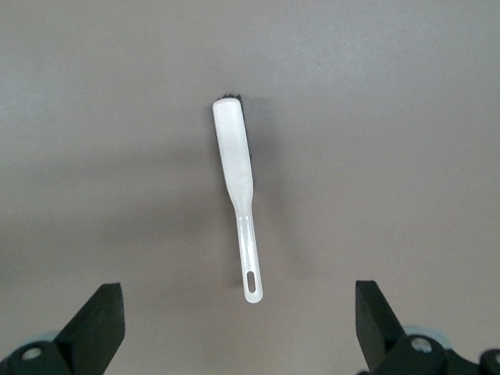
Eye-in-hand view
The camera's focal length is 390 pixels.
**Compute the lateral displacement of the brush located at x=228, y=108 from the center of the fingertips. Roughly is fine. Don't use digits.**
left by four centimetres

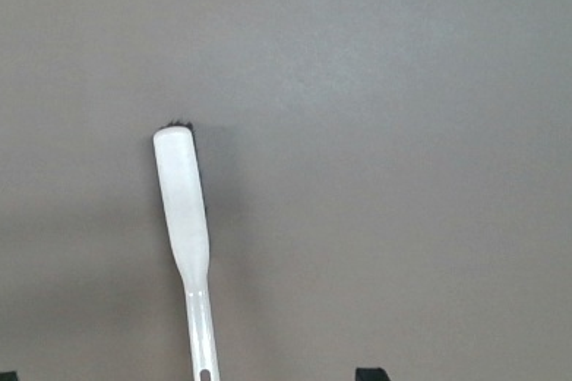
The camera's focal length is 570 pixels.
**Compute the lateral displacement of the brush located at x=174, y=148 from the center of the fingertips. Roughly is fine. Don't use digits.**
left by three centimetres

